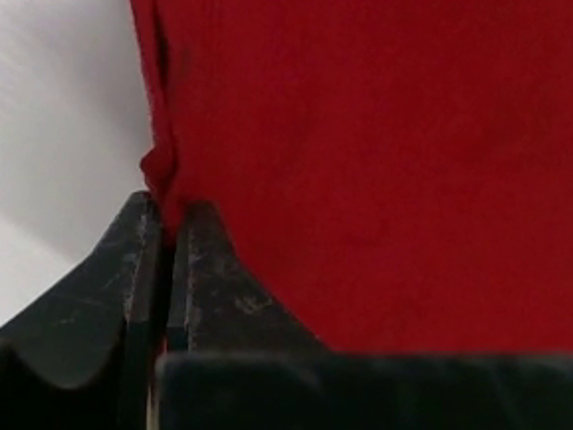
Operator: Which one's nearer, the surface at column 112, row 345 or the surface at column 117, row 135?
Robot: The surface at column 112, row 345, by the look of it.
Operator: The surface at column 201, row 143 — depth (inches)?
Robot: The camera is 9.1 in from the surface at column 201, row 143.
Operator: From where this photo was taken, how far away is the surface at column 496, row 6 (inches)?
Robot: 10.4 in or so.
